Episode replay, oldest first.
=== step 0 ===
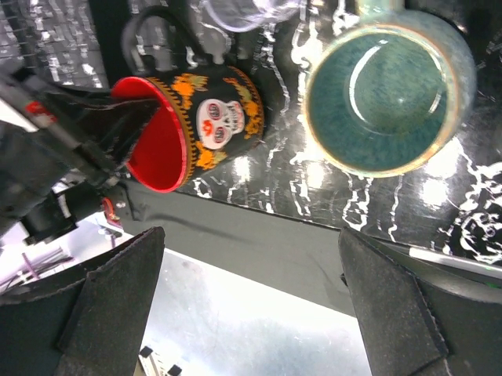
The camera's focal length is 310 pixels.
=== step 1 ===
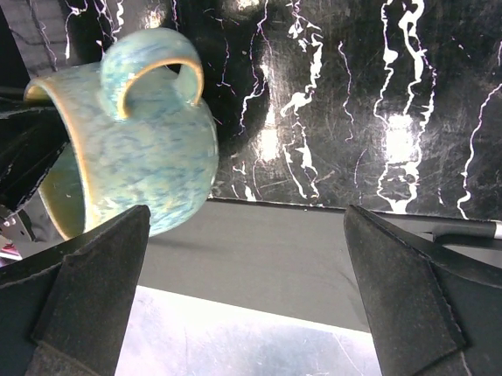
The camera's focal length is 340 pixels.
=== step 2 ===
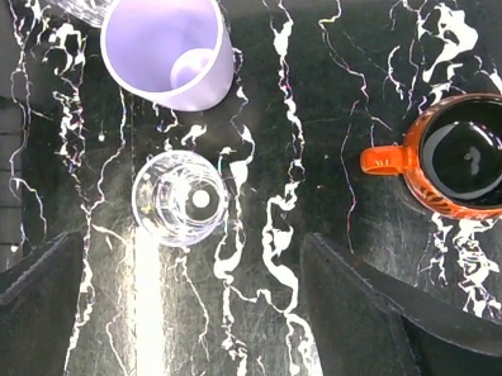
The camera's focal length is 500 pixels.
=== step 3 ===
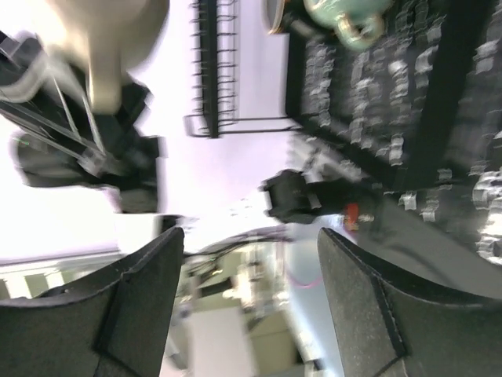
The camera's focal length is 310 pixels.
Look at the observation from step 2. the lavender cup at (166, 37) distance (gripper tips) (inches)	10.2
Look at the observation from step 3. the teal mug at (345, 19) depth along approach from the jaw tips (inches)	12.5
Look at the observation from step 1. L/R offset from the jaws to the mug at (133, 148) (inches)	left: 2.1
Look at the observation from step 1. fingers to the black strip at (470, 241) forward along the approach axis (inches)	0.9
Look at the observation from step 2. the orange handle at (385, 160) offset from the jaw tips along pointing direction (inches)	5.1
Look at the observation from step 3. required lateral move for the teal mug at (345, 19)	right
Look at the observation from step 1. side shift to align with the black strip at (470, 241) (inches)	right: 5.5
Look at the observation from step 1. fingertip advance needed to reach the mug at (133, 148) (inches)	1.2
